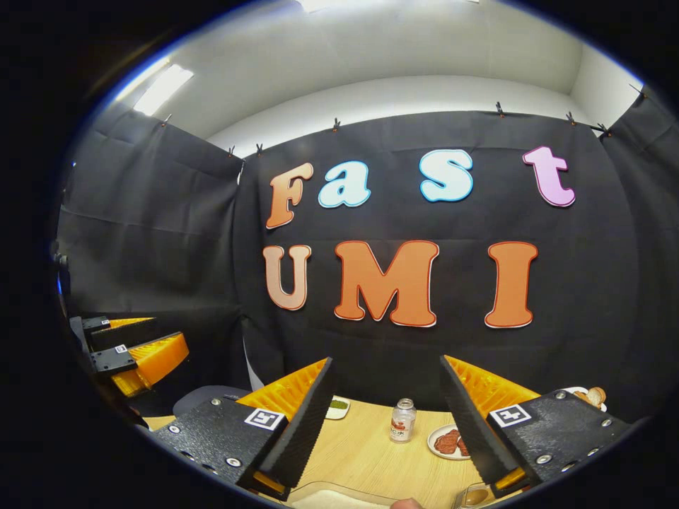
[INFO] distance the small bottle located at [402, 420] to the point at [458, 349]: 0.323 m
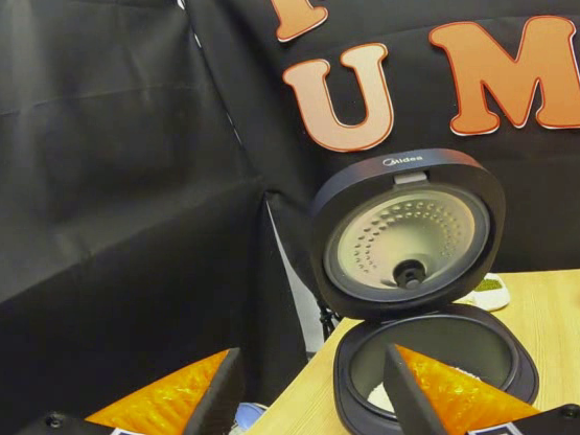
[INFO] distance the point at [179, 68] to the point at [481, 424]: 1.116 m
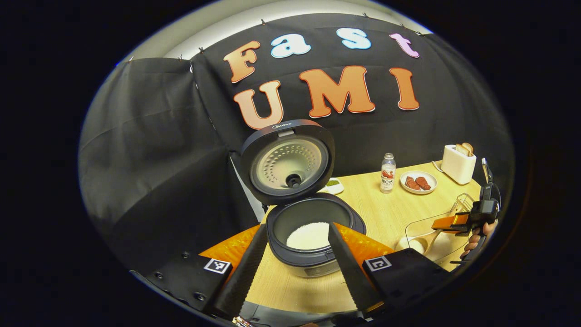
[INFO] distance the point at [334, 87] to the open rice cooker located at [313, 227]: 0.706 m
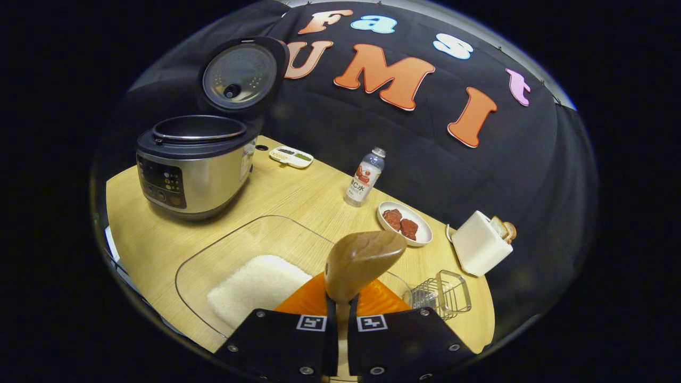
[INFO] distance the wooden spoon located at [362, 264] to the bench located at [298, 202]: 0.354 m
